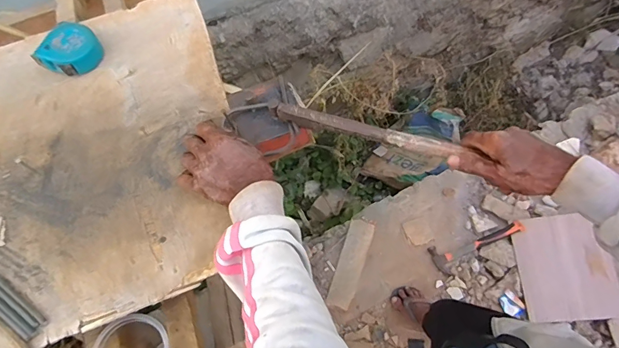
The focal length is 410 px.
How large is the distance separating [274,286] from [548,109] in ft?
7.497

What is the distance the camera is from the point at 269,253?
1.401 ft

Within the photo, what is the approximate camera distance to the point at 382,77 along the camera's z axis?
1.857 meters

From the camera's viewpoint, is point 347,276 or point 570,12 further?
point 570,12

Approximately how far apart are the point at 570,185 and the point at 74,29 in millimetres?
719

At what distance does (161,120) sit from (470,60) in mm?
1915

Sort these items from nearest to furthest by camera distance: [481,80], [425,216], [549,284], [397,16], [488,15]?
1. [549,284]
2. [425,216]
3. [397,16]
4. [488,15]
5. [481,80]

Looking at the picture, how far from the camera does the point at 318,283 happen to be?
4.858 ft

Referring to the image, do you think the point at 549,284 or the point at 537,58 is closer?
the point at 549,284

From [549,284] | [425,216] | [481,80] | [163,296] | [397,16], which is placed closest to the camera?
[163,296]

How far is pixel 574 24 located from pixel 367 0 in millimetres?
1425

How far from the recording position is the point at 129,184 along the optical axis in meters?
0.570

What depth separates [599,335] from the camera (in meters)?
1.248

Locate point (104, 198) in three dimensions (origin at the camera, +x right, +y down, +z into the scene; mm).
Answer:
(-274, 33, 563)

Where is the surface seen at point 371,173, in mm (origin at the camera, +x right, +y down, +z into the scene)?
(317, -2, 2082)

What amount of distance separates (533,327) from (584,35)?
240.2 cm

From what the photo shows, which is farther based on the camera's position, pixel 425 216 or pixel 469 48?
pixel 469 48

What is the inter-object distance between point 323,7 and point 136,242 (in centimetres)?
132.4

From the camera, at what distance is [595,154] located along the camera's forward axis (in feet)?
4.844

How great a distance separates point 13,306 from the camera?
511 mm

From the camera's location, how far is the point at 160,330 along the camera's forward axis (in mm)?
510

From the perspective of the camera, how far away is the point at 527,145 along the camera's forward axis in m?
0.449

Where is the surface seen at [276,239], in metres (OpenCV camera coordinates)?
(-0.035, 0.069, 0.437)
